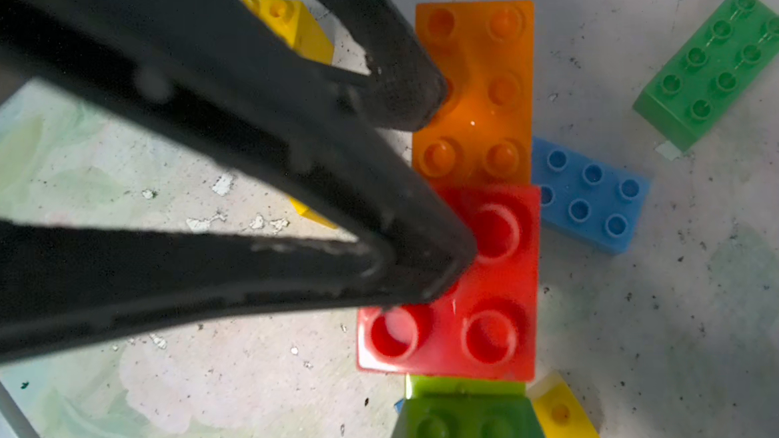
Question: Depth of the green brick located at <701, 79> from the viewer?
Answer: 20.3 cm

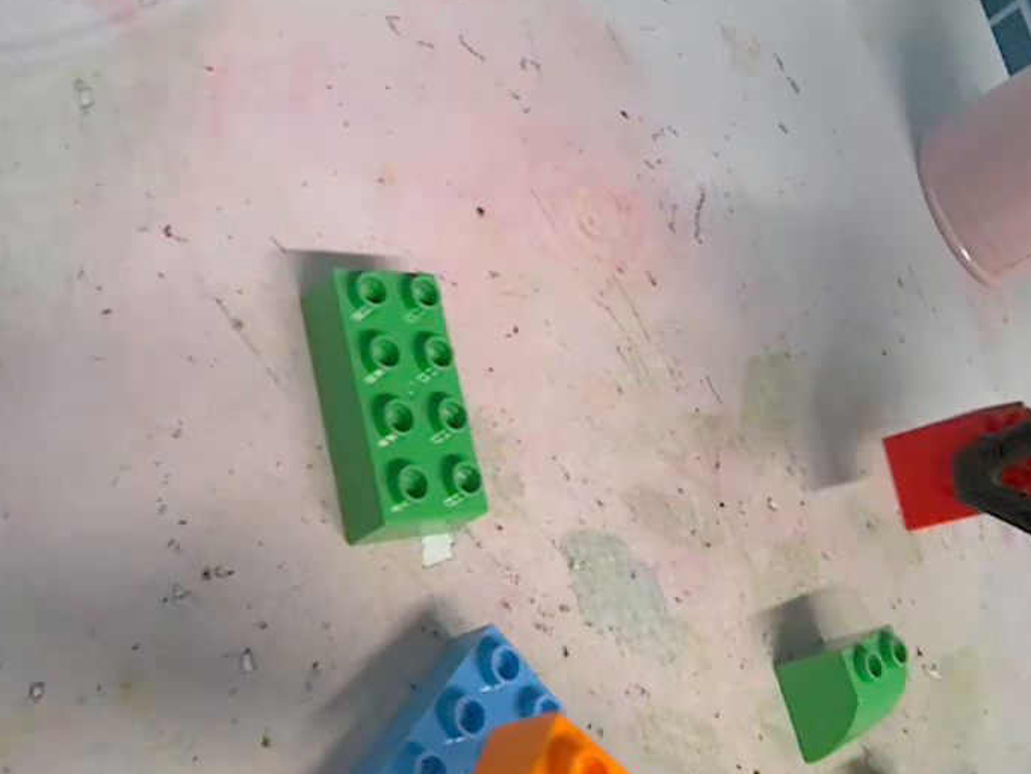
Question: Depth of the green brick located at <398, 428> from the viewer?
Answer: 24.8 cm

